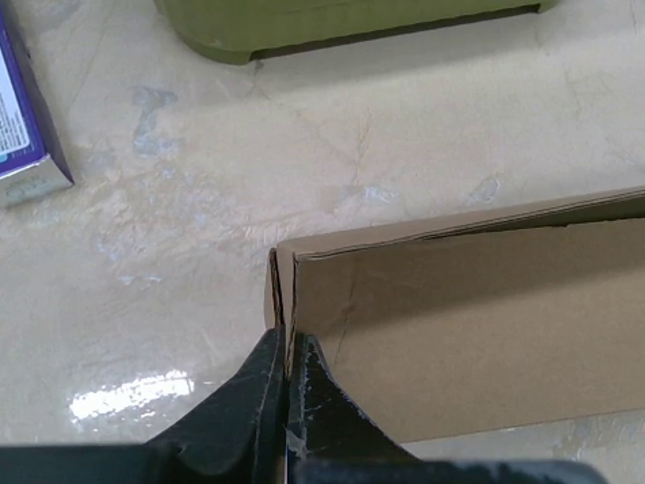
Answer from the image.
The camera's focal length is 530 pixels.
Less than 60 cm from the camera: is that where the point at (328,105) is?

Yes

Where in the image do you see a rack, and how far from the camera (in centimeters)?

This image doesn't seem to have a rack in it.

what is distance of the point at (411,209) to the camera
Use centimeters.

About 36.5 cm

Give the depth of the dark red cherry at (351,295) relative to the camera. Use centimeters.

I don't see any dark red cherry in this image.

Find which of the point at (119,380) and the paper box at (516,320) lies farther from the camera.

The point at (119,380)

